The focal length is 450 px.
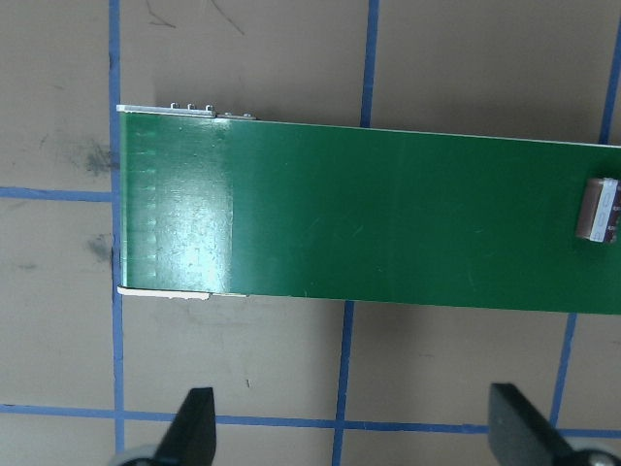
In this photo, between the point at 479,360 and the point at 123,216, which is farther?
the point at 479,360

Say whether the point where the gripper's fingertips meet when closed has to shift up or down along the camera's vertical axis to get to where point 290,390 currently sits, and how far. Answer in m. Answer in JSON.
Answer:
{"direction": "down", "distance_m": 0.115}

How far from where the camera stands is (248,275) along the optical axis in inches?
15.60

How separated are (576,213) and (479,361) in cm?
19.1

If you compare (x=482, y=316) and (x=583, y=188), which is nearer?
(x=583, y=188)

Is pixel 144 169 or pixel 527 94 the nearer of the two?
pixel 144 169

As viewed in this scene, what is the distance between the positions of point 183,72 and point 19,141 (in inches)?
6.89

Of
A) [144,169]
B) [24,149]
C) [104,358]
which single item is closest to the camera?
[144,169]

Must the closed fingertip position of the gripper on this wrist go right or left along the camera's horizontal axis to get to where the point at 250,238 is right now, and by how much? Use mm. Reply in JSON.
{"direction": "left", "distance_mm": 68}

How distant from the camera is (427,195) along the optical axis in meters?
0.391

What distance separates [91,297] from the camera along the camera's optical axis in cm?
46.6

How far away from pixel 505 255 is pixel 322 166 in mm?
182

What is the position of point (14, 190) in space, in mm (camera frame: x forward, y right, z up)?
(445, -299, 41)

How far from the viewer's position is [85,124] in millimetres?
436

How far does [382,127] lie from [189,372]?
0.327 meters

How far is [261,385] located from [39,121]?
1.146ft

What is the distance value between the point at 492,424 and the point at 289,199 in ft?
0.890

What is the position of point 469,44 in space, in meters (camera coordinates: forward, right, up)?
(0.432, 0.149, 0.181)

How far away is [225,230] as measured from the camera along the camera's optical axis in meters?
0.391

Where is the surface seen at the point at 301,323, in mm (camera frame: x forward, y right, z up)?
(478, -14, -97)

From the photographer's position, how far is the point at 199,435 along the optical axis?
0.127 meters

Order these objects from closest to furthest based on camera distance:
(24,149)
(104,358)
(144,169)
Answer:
(144,169), (24,149), (104,358)

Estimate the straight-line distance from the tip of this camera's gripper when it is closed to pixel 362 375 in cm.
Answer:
34.6

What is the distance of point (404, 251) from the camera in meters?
0.397

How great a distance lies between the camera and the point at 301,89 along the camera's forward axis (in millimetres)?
436

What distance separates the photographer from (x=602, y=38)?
43.5 centimetres

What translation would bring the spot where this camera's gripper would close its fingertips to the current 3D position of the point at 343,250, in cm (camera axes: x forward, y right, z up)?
(23.5, 1.4, 4.2)
